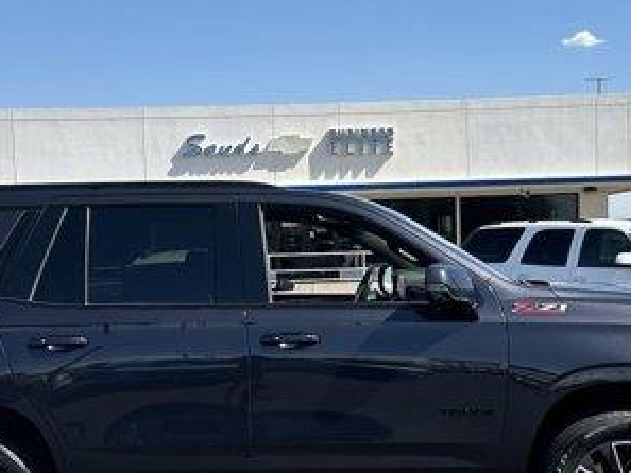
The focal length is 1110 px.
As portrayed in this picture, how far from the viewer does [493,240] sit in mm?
16480

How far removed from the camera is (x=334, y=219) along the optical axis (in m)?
5.61

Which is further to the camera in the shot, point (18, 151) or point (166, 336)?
point (18, 151)

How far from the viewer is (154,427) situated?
512 cm

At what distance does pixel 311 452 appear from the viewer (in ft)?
17.0

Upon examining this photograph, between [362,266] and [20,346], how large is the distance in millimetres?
1730

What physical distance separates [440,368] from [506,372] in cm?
31

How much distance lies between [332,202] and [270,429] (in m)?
1.19

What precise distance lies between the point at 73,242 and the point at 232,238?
30.5 inches

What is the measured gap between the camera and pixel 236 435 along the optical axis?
5.14 meters

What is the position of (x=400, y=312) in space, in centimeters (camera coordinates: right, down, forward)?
(40, 37, 529)

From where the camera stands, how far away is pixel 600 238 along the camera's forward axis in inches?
576

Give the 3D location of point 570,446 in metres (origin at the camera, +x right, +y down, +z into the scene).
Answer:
(1.21, 1.00, 5.26)

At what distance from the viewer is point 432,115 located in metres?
34.4

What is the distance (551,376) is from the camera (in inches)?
207

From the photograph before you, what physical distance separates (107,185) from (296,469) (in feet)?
5.51

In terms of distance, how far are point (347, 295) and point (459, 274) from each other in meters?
0.56

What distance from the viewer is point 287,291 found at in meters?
5.38

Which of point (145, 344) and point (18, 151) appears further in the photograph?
point (18, 151)

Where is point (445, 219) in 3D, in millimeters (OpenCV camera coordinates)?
(4304, -544, 37281)

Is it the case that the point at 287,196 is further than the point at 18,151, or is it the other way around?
the point at 18,151
